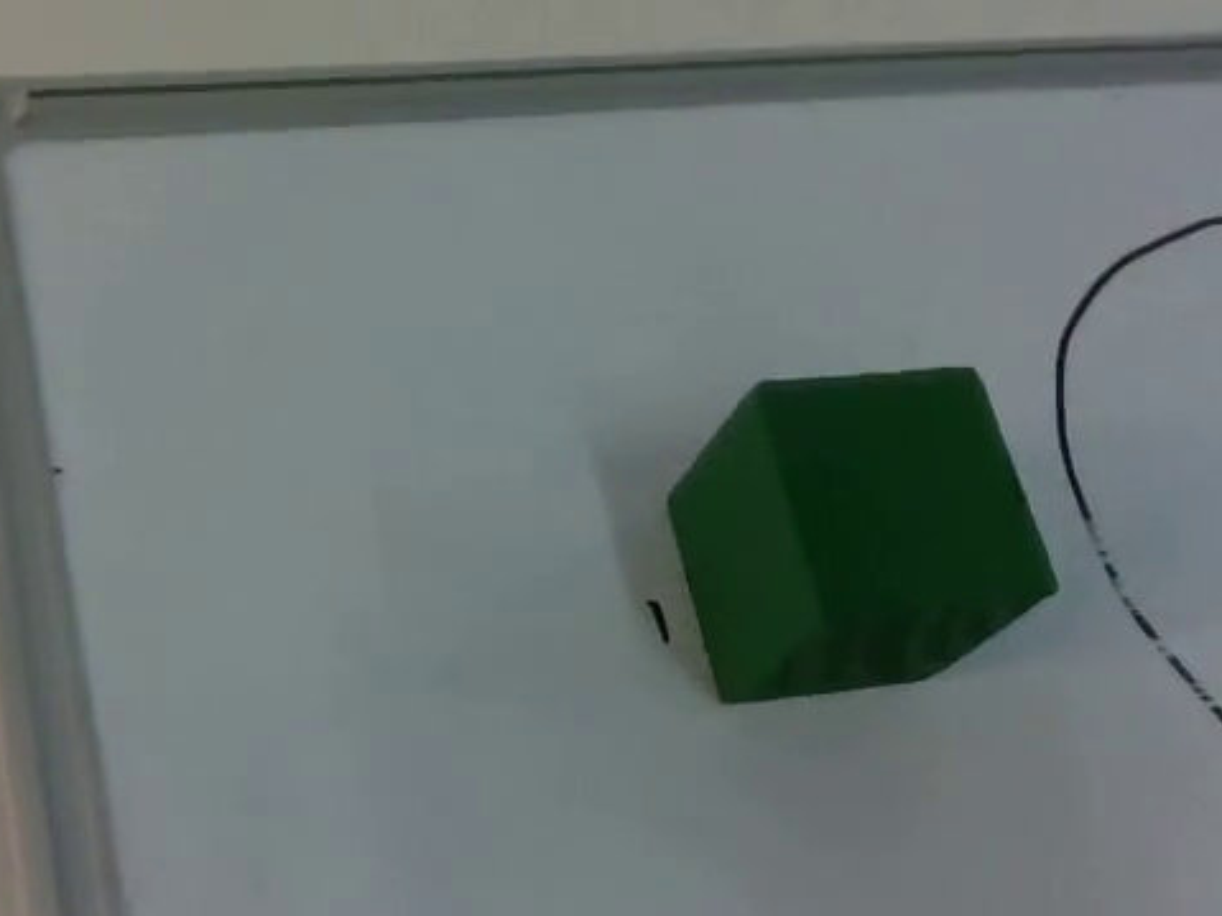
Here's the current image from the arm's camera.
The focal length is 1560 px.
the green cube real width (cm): 6.9
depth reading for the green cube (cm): 29.1
